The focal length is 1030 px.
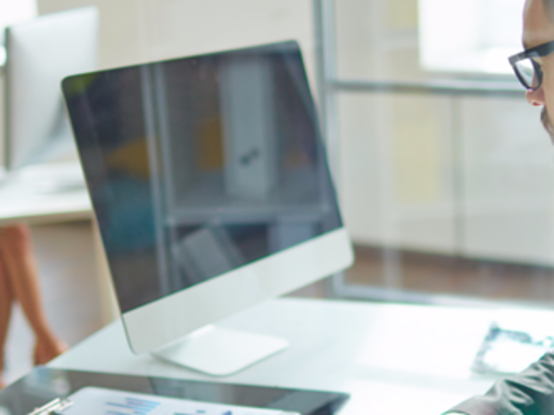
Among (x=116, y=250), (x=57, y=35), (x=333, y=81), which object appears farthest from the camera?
(x=333, y=81)

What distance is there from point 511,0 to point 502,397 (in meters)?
2.95

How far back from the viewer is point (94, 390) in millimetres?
1385

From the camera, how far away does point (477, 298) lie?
3.77 metres

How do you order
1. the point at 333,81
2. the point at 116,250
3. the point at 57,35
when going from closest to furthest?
the point at 116,250
the point at 57,35
the point at 333,81

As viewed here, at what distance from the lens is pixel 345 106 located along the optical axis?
13.2 feet

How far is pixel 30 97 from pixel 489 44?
6.79 ft

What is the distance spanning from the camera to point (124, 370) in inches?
58.8

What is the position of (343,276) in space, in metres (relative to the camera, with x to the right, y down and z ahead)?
(0.26, 0.27, 3.92)

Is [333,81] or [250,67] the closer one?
[250,67]

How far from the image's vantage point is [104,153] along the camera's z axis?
1.34 meters

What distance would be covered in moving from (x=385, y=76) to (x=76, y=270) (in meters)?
1.44

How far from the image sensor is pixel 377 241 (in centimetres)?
419

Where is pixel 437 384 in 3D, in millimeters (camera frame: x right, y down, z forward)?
(217, 238, 1371)

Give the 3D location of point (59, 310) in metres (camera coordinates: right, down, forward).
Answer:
(-0.78, 0.37, 3.76)

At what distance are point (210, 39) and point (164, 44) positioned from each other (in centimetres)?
16

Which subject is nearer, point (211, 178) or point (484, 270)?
point (211, 178)

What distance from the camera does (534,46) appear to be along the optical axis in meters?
1.12

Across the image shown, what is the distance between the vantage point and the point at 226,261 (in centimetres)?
149

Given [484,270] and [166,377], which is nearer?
[166,377]

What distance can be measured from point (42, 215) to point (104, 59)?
158 cm

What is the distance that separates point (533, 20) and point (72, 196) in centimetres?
179

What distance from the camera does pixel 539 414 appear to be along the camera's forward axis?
3.90ft
